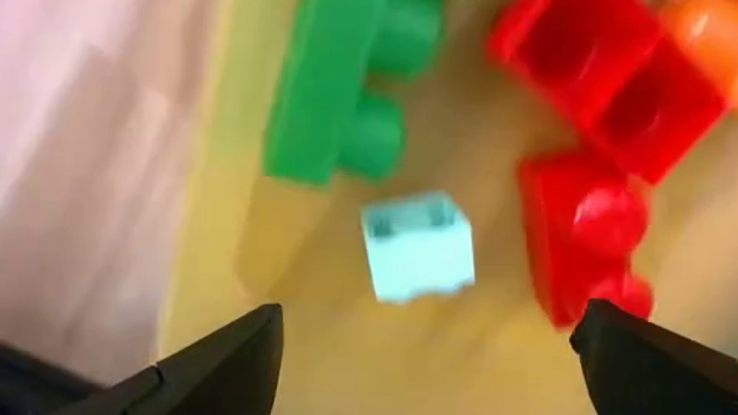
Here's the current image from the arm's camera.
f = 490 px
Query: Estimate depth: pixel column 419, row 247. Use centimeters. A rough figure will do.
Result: 15 centimeters
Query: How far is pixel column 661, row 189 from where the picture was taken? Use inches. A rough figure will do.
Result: 7 inches
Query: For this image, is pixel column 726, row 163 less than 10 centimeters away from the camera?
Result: nope
